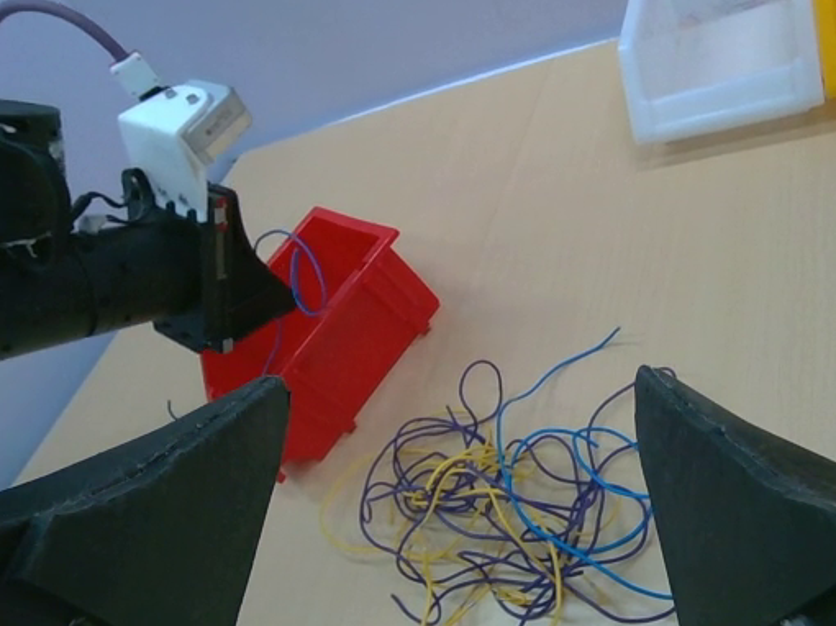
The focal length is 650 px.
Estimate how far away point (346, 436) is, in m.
0.46
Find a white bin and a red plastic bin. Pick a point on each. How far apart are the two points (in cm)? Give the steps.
White bin: pixel (720, 31), depth ≈ 52.0 cm
Red plastic bin: pixel (335, 356), depth ≈ 43.8 cm
Offset across the image ≈ 38.8 cm
Depth offset = 52.0 − 43.8 = 8.2 cm
Straight-line distance = √(offset across the image² + depth offset²) = √(38.8² + 8.2²) = 39.7 cm
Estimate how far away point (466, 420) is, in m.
0.41
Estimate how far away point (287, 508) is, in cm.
44.6
